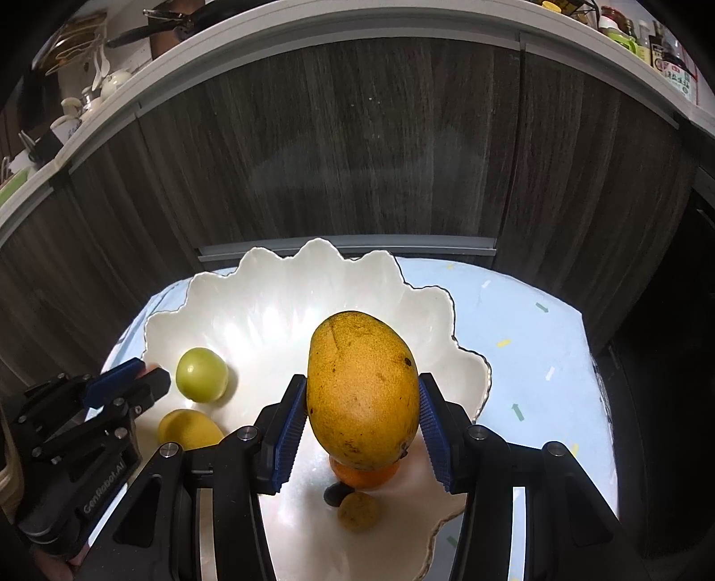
what depth is the yellow mango located at [363, 389] at
I need it in centimeters. Answer: 9.8
Less than 47 cm between the lens and the light blue cloth located at [527, 358]? Answer: yes
Is the white scalloped bowl located at [277, 286] farther from the camera than the yellow lemon located at [190, 429]? Answer: yes
What is the depth value of the green round fruit located at [201, 374]? I need it in centimeters. Answer: 18.7
Find the depth of the small brownish fruit located at [359, 511]. I need it in centimeters. Answer: 13.0
Estimate the distance from the camera to pixel [342, 452]. I need it in centimeters. Answer: 9.3
